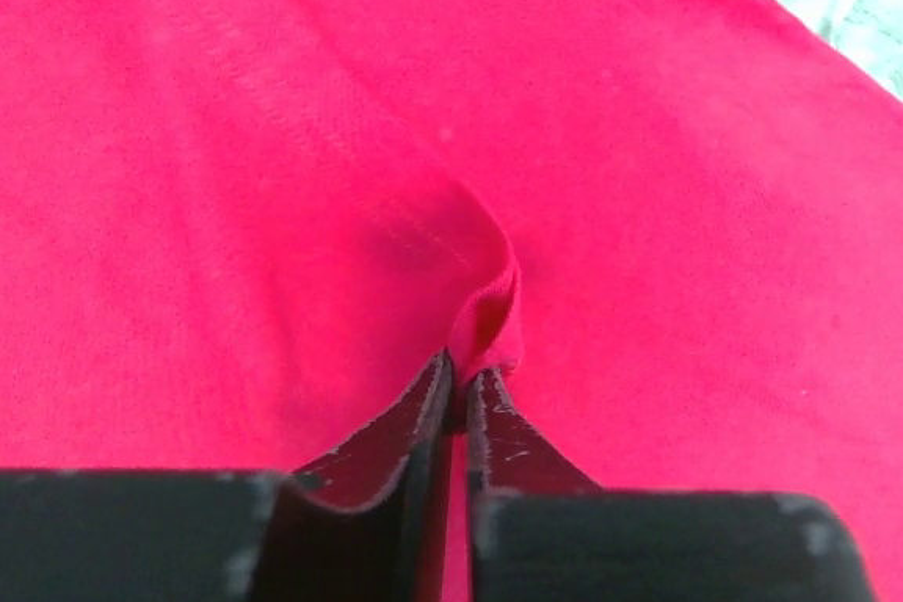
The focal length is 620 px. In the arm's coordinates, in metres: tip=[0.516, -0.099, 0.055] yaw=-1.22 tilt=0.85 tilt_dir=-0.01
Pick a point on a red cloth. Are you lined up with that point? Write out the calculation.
Red cloth: pixel (254, 116)
Spot straight below the gripper: (426, 346)
Offset right in the image ≈ -0.045 m
Offset up in the image ≈ 0.062 m
Image right, in the arm's axes = (cos(yaw), sin(yaw)) = (cos(-1.22), sin(-1.22)) = (0.344, -0.939)
Image up, in the arm's axes = (-sin(yaw), cos(yaw)) = (0.939, 0.344)
Move = offset right * image right + offset up * image up = -0.045 * (0.344, -0.939) + 0.062 * (0.939, 0.344) = (0.043, 0.064) m
Target = tip + move = (0.516, -0.099) + (0.043, 0.064) = (0.559, -0.035) m
Length of the move = sqrt(0.043^2 + 0.064^2) = 0.077 m
Lined up (within 0.02 m)? 0.077 >= 0.02, so no
